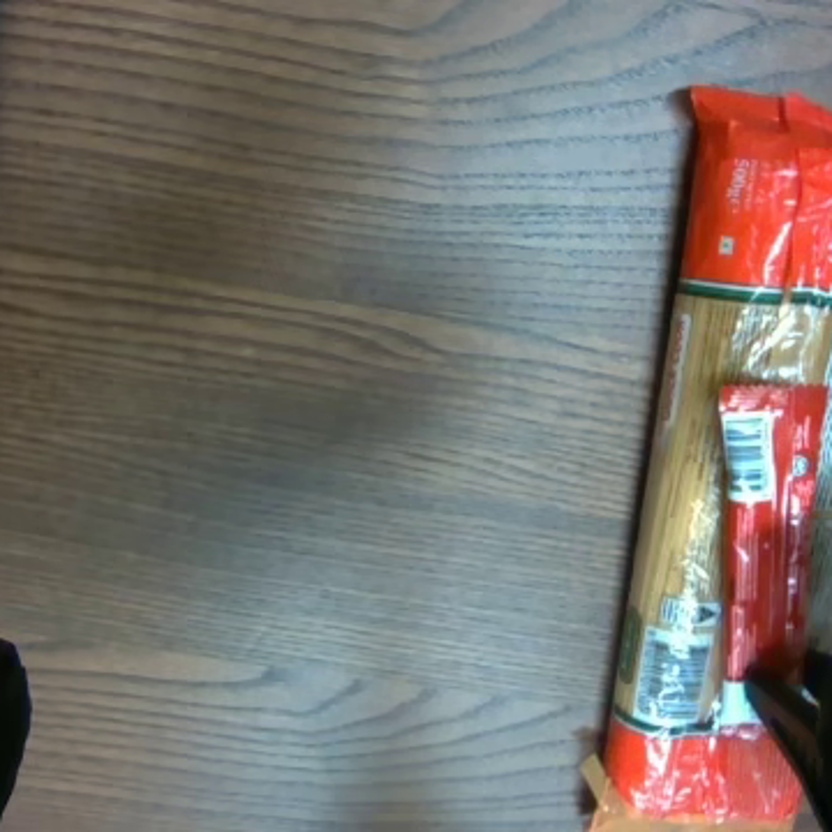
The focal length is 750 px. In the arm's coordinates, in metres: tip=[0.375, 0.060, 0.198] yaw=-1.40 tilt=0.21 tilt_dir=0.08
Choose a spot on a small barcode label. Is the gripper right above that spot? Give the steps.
Small barcode label: pixel (745, 426)
Where the gripper would land: (400, 377)
Offset right in the picture ≈ 0.124 m
Offset up in the picture ≈ -0.010 m
Picture right, in the arm's axes = (cos(yaw), sin(yaw)) = (cos(-1.40), sin(-1.40)) = (0.170, -0.985)
Picture up, in the arm's axes = (-sin(yaw), cos(yaw)) = (0.985, 0.170)
Move = offset right × picture right + offset up × picture up = 0.124 × (0.170, -0.985) + (-0.010) × (0.985, 0.170) = (0.011, -0.124) m
Goal = tip + move = (0.375, 0.060) + (0.011, -0.124) = (0.386, -0.064) m
Distance to move = √(0.011² + (-0.124)²) = 0.124 m
Lined up (within 0.02 m)? 0.124 ≥ 0.02, so no
